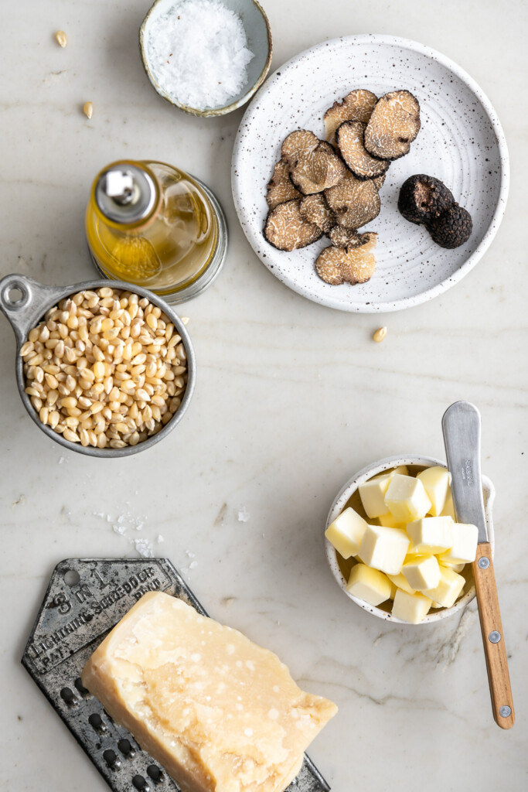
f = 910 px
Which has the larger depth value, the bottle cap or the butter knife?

butter knife

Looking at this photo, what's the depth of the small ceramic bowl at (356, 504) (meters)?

0.536

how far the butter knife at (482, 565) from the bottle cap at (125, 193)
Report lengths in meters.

0.278

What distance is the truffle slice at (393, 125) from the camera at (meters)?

0.534

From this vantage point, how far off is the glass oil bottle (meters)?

0.472

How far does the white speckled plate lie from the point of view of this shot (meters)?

0.545

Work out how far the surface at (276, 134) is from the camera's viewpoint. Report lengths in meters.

0.541

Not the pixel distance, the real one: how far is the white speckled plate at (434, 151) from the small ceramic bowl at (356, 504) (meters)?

0.216

